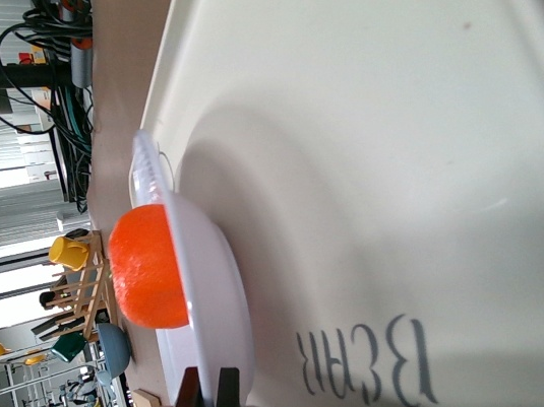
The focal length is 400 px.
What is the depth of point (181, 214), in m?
0.178
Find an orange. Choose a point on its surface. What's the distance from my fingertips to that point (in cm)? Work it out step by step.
Where the fingertips would meet: at (211, 388), depth ≈ 16.4 cm
Orange: at (149, 296), depth ≈ 20.9 cm
Ahead = object depth - fingertip depth = 20.9 - 16.4 = 4.5 cm
Right of the fingertips ≈ -3.5 cm
Down from the fingertips ≈ -3.2 cm
Total distance = √(ahead² + right² + down²) = √(4.5² + (-3.5)² + (-3.2)²) = 6.5 cm
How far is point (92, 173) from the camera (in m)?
0.853
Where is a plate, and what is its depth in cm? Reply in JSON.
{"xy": [213, 288], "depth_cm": 17.4}
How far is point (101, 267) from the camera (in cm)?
89.5
